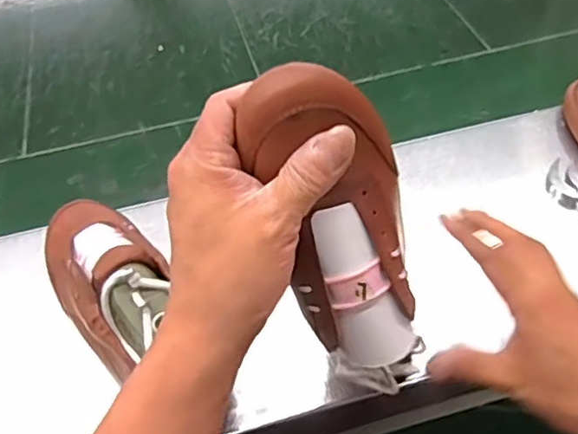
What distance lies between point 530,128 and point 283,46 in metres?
0.366

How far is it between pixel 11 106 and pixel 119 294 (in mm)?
479

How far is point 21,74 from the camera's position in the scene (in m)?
0.826

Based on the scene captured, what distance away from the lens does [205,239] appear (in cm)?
28.3

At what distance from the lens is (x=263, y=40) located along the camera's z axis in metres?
0.842

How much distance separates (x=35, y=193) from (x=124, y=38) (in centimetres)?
31.3

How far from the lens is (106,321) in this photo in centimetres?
44.2

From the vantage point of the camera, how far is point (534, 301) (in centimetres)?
37.7

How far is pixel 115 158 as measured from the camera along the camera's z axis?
27.28 inches

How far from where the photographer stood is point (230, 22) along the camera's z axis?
0.873m

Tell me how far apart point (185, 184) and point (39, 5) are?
2.634 feet

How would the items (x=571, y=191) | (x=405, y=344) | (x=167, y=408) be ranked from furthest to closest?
(x=571, y=191) → (x=405, y=344) → (x=167, y=408)

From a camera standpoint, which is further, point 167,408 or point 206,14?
point 206,14

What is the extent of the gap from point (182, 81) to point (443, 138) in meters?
0.355

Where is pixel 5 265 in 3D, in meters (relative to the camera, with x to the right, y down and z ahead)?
(-0.269, 0.045, 0.566)

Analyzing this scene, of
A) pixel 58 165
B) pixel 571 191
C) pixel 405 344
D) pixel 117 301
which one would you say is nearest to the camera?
pixel 405 344

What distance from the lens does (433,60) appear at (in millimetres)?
788

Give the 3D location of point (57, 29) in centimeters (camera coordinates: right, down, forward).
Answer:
(-35.6, -28.8, 89.1)

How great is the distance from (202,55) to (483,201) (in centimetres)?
43.8

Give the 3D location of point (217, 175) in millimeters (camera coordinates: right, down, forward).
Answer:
(-35, -21, 293)

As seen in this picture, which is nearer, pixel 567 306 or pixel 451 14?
pixel 567 306

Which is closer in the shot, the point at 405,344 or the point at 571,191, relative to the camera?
the point at 405,344

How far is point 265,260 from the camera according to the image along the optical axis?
282 millimetres
